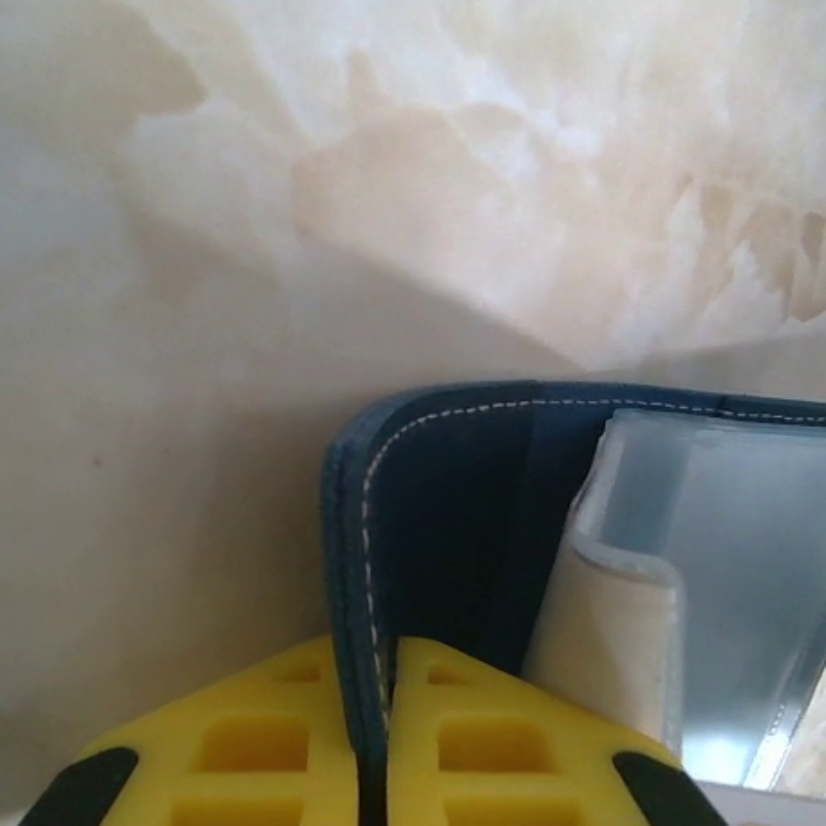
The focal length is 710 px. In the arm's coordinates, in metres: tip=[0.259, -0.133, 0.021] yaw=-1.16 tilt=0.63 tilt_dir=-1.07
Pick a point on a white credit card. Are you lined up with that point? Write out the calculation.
White credit card: pixel (765, 817)
Going straight down, the gripper lands at: (333, 634)
Error right in the picture ~ 0.026 m
Error up in the picture ~ -0.005 m
Picture right, in the arm's axes = (cos(yaw), sin(yaw)) = (cos(-1.16), sin(-1.16)) = (0.399, -0.917)
Picture up, in the arm's axes = (-sin(yaw), cos(yaw)) = (0.917, 0.399)
Move = error right * picture right + error up * picture up = 0.026 * (0.399, -0.917) + (-0.005) * (0.917, 0.399) = (0.006, -0.026) m
Target = tip + move = (0.259, -0.133) + (0.006, -0.026) = (0.265, -0.159) m
Distance to move = sqrt(0.006**2 + (-0.026)**2) = 0.027 m
Lined up (within 0.02 m)? 0.027 >= 0.02, so no
